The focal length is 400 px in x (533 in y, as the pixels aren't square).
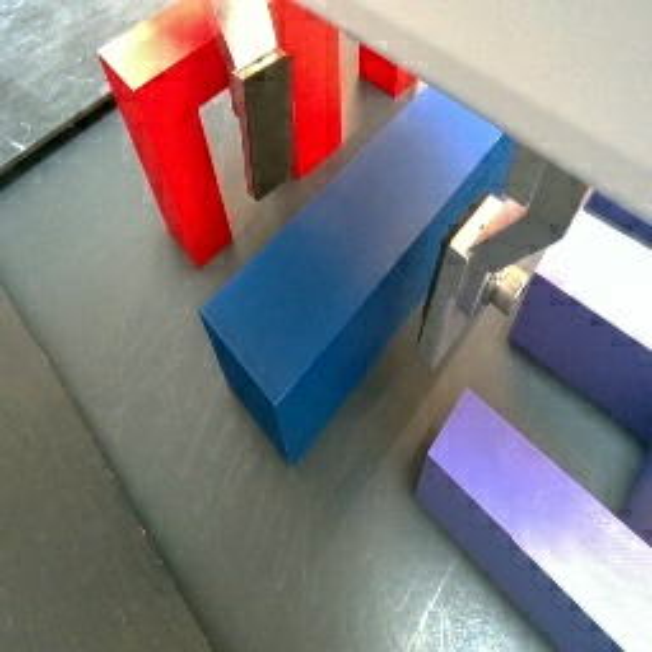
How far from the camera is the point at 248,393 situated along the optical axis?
0.133 meters

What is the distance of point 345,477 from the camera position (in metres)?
0.138

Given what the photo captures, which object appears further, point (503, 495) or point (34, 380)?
point (34, 380)

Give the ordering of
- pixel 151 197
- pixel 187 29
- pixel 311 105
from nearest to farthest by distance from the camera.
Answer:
pixel 187 29 → pixel 311 105 → pixel 151 197

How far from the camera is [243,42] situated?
132mm

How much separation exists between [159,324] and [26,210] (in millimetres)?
106

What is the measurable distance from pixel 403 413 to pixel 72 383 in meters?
0.134

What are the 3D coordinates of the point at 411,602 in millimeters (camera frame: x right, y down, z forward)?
(28, 62, 120)

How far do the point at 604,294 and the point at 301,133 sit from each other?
134 millimetres

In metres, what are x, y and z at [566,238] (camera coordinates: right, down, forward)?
(0.086, -0.024, 0.138)

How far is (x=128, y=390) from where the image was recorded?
0.159 m

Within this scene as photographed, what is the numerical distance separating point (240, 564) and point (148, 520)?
3.5cm

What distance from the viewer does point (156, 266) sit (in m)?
0.187

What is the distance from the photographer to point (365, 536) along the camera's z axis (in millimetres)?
129

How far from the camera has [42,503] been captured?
11.5 cm

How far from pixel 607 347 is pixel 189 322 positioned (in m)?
0.155

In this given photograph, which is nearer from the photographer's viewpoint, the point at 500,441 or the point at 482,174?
the point at 500,441

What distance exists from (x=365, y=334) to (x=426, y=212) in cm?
3.8

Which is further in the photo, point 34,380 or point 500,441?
point 34,380

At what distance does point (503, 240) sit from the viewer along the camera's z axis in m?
0.102

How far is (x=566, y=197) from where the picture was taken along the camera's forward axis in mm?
87

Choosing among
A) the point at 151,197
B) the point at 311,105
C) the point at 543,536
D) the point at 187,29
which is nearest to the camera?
the point at 543,536

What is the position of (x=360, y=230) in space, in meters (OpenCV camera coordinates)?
(0.014, -0.025, 0.137)
